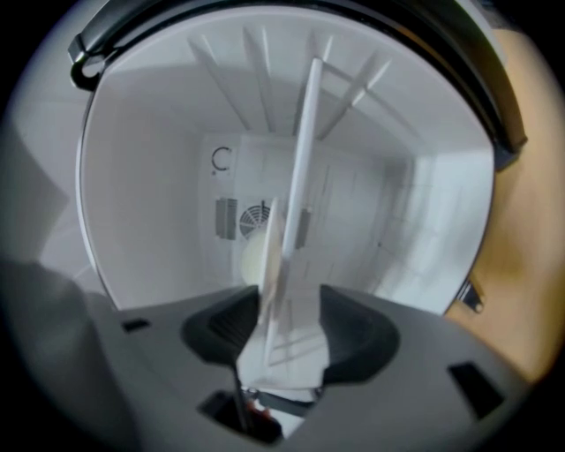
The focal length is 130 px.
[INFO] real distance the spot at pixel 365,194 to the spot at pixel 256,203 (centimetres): 21.6
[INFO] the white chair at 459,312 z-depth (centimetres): not visible
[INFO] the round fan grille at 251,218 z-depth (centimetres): 25.3
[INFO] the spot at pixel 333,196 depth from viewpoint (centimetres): 23.7
